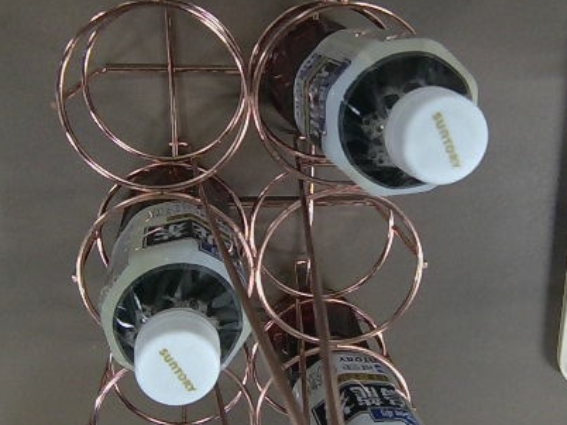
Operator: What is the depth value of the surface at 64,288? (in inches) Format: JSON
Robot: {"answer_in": 17.7}
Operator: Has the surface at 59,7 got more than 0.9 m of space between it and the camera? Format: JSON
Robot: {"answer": false}
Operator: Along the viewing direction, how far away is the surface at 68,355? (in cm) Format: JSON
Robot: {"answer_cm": 46.9}
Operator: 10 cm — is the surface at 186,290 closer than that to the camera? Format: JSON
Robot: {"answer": false}
